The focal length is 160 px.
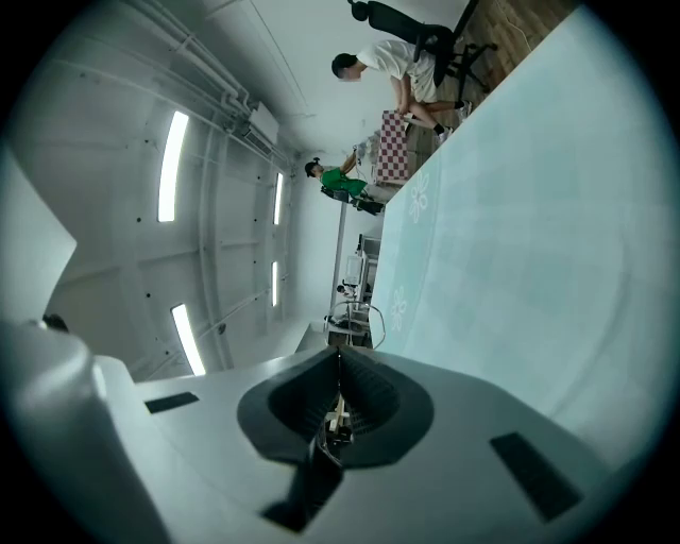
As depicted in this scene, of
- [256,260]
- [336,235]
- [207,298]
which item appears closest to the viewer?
[207,298]

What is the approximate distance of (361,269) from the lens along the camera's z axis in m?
2.373

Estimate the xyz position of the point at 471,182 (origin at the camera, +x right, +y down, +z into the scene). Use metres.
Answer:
(0.211, -0.140, 0.193)

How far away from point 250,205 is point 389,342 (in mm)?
3909

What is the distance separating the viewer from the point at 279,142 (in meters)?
3.333

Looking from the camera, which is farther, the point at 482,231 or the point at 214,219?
the point at 214,219

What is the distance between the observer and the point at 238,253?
10.574ft

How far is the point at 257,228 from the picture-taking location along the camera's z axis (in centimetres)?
370.9

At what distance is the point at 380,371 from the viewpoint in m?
0.072

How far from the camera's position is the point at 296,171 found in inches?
165.46

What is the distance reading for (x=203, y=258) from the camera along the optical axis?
2291 mm

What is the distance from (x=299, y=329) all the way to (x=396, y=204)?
475.8 centimetres

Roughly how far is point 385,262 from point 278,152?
4.024m

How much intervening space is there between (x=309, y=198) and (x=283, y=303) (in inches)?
129.28

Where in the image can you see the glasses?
(360, 318)

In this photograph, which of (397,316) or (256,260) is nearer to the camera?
(397,316)

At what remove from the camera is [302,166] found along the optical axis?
4.164 m

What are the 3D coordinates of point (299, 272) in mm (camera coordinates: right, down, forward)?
(-1200, 78, 4819)
